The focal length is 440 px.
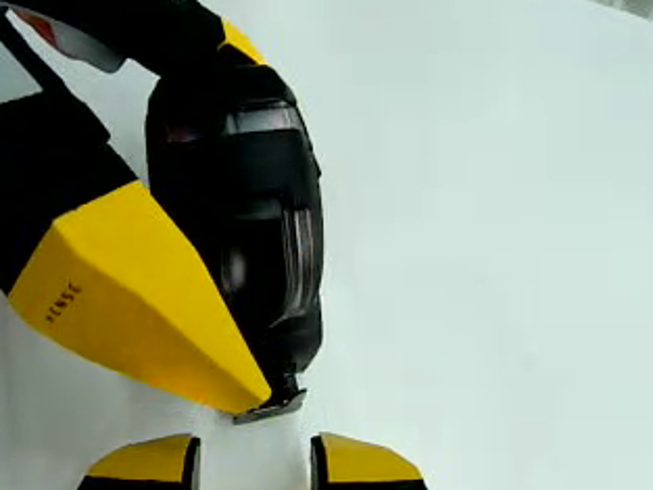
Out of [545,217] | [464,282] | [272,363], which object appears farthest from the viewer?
[545,217]

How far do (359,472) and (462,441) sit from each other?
0.08m

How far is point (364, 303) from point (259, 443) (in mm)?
67

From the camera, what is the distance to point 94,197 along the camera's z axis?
6.3 centimetres

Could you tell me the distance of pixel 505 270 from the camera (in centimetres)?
19.0

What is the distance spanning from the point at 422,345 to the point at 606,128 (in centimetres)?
22.7

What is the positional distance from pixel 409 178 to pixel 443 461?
0.424 ft

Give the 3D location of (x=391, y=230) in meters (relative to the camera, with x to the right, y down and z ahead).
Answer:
(0.029, -0.006, 0.193)

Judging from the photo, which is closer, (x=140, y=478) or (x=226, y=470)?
(x=140, y=478)

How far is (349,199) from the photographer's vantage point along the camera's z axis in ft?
0.66

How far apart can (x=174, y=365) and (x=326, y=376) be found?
91mm

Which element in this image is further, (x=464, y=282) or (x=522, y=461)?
(x=464, y=282)

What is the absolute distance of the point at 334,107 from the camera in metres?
0.23

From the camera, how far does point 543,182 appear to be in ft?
0.73

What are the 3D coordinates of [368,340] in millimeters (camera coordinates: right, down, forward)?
(16, 36, 166)

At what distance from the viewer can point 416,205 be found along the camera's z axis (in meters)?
0.20

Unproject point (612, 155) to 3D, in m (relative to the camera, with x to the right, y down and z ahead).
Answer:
(0.197, -0.055, 0.250)

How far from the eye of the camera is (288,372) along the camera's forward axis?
0.425ft

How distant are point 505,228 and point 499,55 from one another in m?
0.18

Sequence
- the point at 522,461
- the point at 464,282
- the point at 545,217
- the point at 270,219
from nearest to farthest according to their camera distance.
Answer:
the point at 270,219, the point at 522,461, the point at 464,282, the point at 545,217

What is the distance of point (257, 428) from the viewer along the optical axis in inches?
5.64

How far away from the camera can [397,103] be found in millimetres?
243

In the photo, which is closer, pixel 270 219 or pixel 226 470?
pixel 270 219
